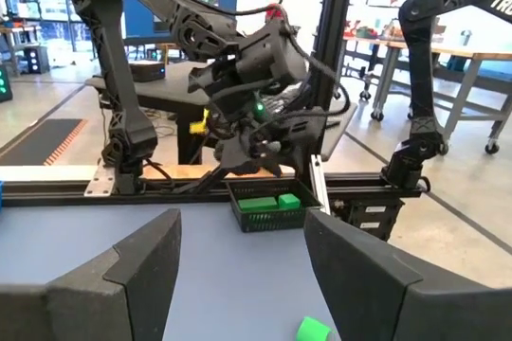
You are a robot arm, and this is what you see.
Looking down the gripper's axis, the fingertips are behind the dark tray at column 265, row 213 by 37.6 cm.
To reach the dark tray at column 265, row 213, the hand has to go right.
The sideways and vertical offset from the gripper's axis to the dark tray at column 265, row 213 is 7.4 cm to the right and 18.9 cm down.
